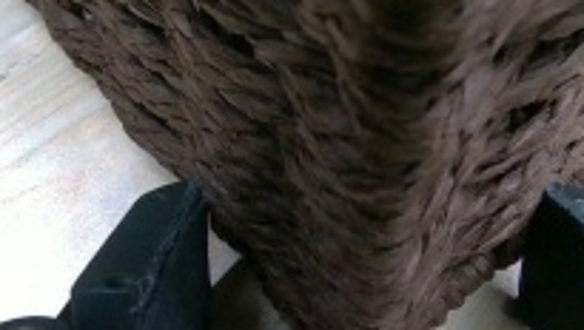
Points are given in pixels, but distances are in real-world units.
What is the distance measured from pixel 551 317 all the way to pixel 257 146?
0.163ft

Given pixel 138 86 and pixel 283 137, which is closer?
pixel 283 137

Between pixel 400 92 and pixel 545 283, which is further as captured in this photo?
pixel 545 283

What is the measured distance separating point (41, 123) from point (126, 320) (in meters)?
0.079

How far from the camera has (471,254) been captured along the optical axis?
0.081 m

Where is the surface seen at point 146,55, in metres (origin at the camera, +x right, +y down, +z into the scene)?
(-0.019, -0.014, 0.081)

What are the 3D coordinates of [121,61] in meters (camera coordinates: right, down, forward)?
(-0.024, -0.015, 0.090)

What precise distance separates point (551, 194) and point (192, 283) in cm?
5.1

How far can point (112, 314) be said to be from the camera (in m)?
0.065

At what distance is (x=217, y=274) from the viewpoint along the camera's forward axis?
0.112m

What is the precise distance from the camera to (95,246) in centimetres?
11.5

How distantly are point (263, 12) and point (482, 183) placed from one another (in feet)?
0.105

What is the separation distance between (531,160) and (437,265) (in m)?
0.016

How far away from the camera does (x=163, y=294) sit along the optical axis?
0.071 m

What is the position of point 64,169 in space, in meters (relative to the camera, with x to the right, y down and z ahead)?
(-0.045, 0.001, 0.125)

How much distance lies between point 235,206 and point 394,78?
0.137ft

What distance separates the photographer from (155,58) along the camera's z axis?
0.079 meters

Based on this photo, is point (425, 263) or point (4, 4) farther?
point (4, 4)

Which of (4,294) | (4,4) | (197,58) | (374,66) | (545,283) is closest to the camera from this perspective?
(374,66)

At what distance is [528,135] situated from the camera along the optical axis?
63 millimetres

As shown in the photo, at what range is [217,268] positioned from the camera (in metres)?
0.112

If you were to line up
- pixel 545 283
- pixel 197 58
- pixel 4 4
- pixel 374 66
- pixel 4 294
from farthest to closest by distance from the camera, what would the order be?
pixel 4 4, pixel 4 294, pixel 545 283, pixel 197 58, pixel 374 66

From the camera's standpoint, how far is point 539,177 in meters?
0.078
